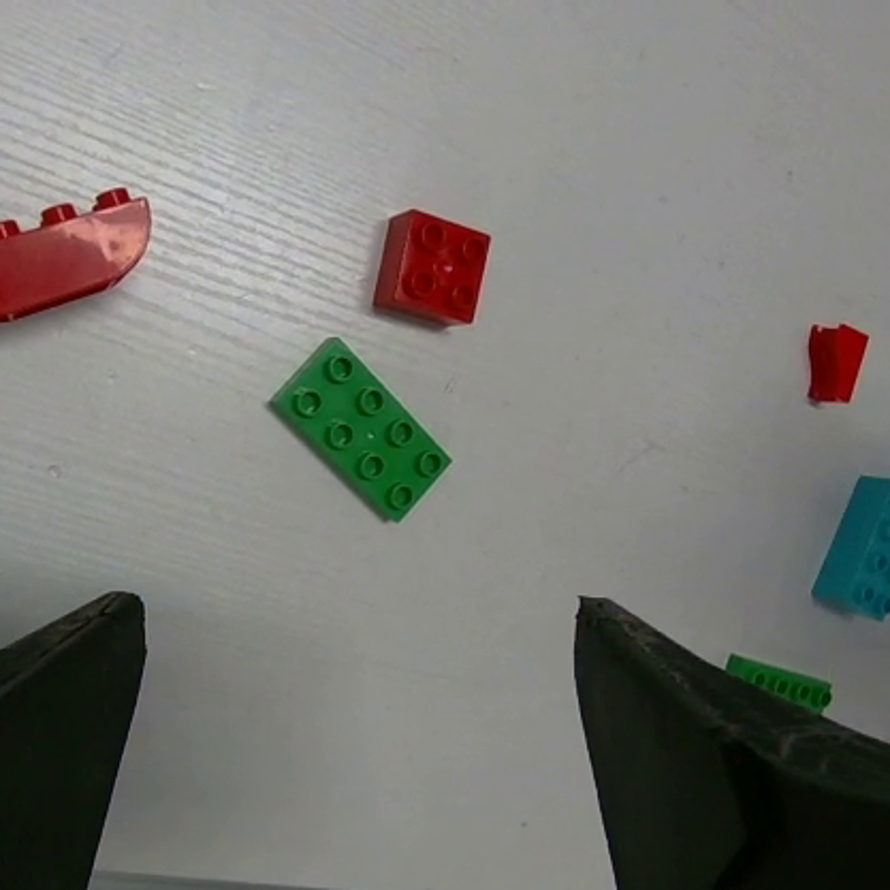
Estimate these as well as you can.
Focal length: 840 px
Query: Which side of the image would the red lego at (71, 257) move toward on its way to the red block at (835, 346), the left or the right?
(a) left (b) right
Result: b
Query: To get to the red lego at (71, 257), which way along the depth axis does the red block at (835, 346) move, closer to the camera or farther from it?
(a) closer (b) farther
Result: a
